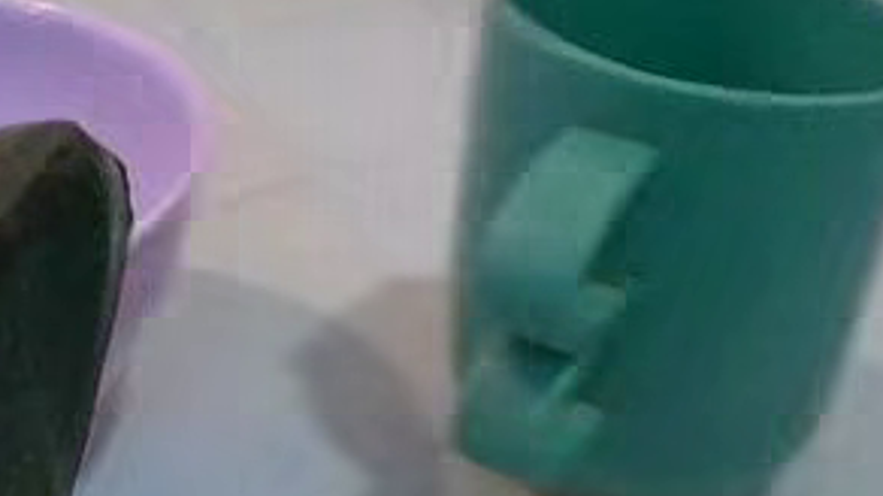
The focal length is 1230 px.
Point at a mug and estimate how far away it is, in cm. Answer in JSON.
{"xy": [697, 113], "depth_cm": 17.9}
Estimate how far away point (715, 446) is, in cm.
20.8
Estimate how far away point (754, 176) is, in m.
0.18
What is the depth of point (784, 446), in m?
0.22
